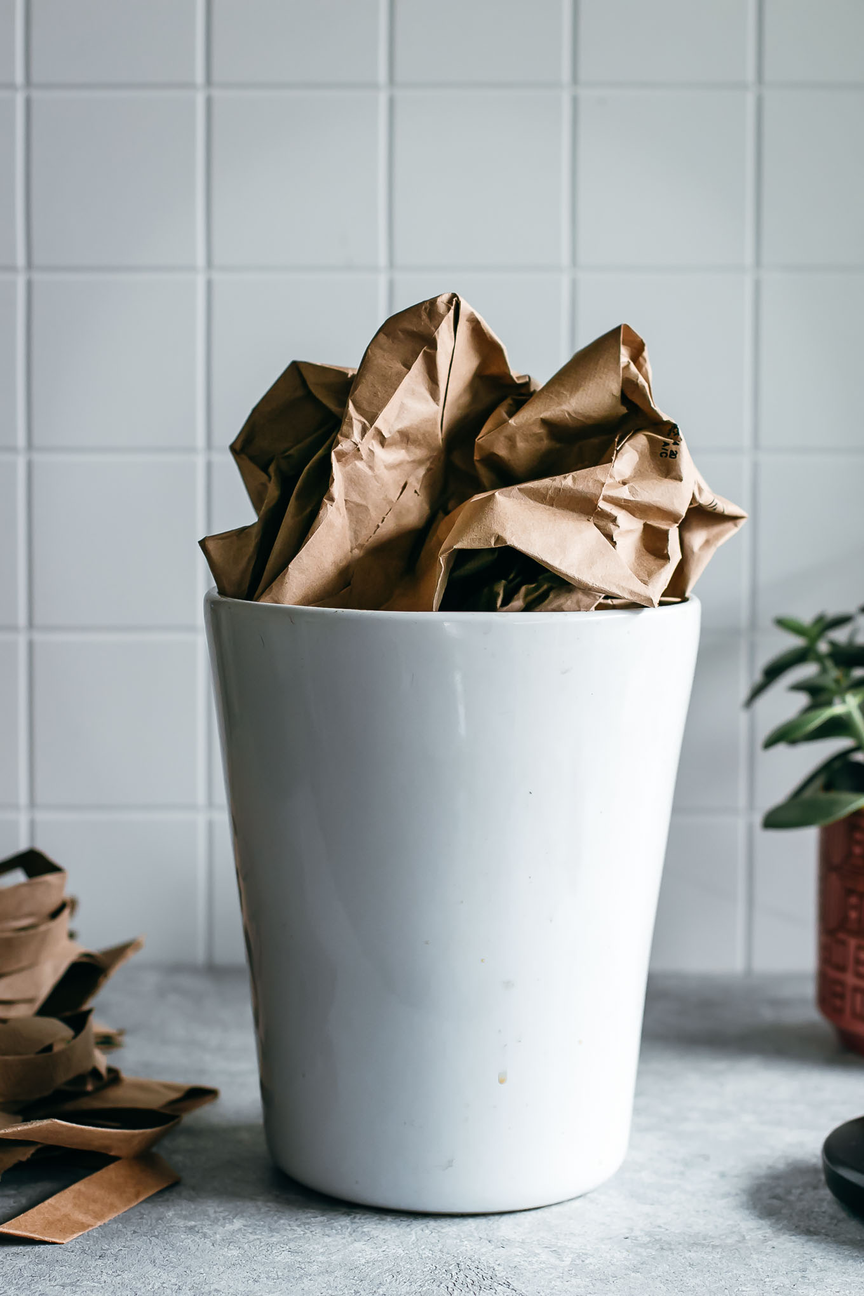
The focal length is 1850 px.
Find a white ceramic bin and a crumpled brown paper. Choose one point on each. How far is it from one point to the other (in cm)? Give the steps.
White ceramic bin: at (450, 884), depth: about 82.0 cm
Crumpled brown paper: at (469, 479), depth: about 86.2 cm
Difference in the image plane: about 18.4 cm
Depth difference = 86.2 - 82.0 = 4.2 cm
Straight-line distance = sqrt(difference in the image plane^2 + depth difference^2) = sqrt(18.4^2 + 4.2^2) = 18.9 cm
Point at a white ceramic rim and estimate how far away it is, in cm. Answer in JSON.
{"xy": [442, 617], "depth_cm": 79.1}
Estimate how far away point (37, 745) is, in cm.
128.2
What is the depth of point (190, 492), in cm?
126.7
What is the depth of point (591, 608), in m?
0.817
